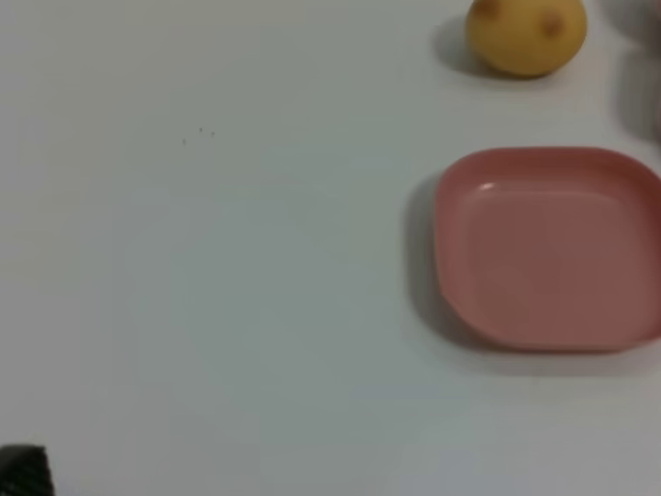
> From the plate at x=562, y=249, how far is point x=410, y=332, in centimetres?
Approximately 10.2 centimetres
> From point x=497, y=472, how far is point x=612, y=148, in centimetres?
Approximately 23.5 centimetres
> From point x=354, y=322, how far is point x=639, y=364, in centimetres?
Approximately 14.2 centimetres
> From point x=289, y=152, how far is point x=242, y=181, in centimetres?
Approximately 3.7 centimetres
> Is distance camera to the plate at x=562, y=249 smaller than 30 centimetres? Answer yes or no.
No
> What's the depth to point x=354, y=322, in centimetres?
Approximately 42.9 centimetres
